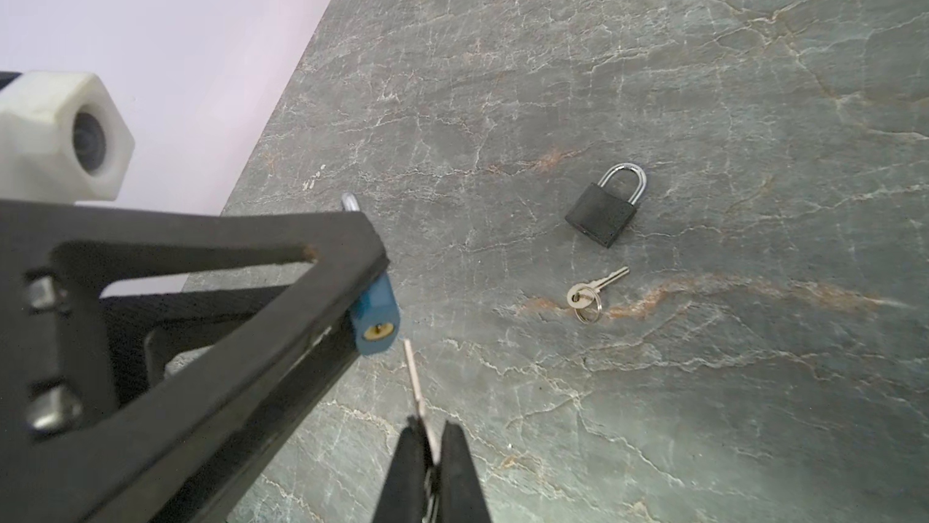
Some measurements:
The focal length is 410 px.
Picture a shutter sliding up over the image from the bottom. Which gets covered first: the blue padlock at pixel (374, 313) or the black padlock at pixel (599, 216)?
the blue padlock

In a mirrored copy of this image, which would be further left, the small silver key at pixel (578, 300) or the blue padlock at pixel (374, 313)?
the small silver key

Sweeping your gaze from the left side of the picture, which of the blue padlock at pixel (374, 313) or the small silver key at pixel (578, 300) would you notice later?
the small silver key

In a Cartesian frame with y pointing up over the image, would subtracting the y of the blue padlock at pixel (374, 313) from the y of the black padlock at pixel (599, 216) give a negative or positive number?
positive

